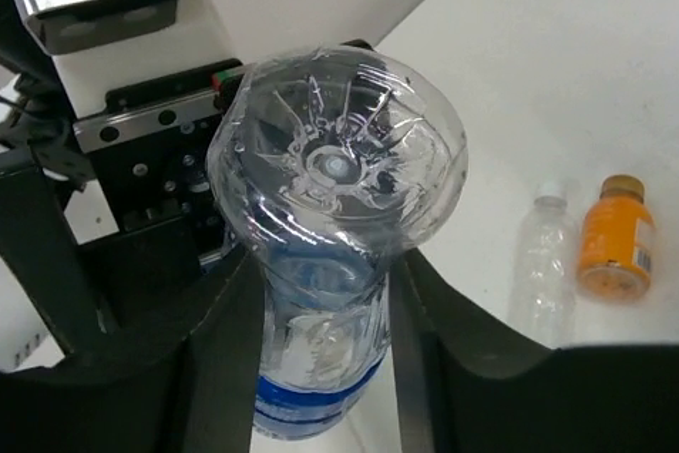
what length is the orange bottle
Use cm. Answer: I make the orange bottle about 12.0cm.
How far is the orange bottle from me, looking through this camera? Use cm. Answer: I'd estimate 50.7cm.
